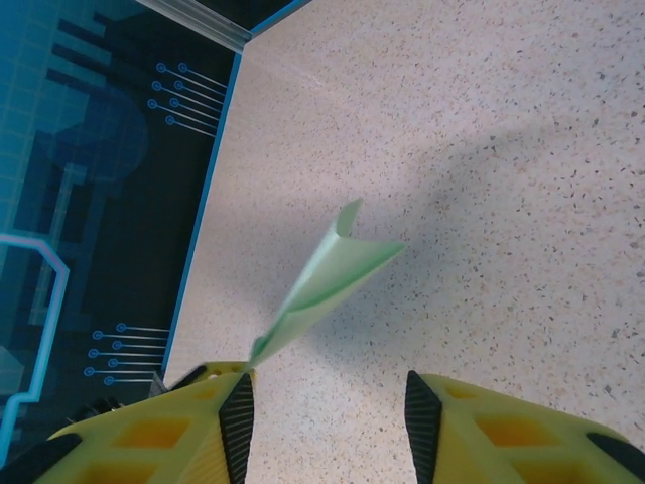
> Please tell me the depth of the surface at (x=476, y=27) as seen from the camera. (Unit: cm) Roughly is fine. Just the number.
35
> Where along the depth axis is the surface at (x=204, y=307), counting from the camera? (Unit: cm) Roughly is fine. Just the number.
70
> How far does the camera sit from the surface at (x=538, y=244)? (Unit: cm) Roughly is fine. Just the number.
27
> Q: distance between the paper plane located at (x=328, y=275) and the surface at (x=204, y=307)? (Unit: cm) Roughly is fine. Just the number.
50
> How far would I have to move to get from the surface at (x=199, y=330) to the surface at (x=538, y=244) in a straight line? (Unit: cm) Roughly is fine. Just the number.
59
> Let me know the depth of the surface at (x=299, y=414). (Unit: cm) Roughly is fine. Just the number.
43
